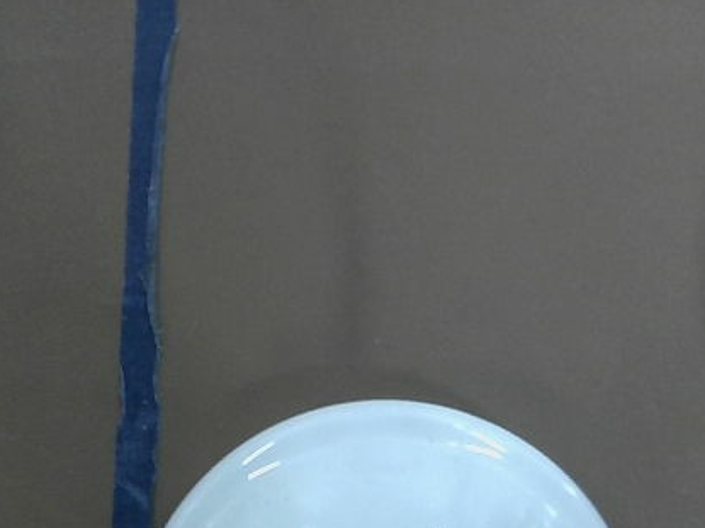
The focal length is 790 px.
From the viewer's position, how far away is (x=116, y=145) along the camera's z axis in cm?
18.2

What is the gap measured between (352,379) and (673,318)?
0.243ft

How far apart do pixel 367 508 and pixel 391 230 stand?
0.203 feet

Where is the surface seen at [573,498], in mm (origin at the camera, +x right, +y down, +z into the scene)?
(46, 49, 164)

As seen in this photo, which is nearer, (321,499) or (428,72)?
(321,499)

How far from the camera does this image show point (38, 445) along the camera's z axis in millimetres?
177

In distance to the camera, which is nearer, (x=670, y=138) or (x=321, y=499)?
(x=321, y=499)

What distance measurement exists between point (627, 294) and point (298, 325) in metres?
0.075

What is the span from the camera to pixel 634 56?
0.183m

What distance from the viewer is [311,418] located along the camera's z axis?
0.165 metres

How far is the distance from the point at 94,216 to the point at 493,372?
0.321ft

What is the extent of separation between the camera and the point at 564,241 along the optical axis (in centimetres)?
18.0

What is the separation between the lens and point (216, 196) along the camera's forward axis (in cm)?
18.1

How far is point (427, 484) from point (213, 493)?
4.5 cm

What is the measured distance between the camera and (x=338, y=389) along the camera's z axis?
0.177 m

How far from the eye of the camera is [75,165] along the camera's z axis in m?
0.182

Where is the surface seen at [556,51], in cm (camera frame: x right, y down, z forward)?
(4.6, -4.8, 18.3)

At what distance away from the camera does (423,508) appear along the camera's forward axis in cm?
16.1

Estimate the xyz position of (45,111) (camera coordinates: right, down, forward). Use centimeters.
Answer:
(-7.1, -3.5, 18.3)
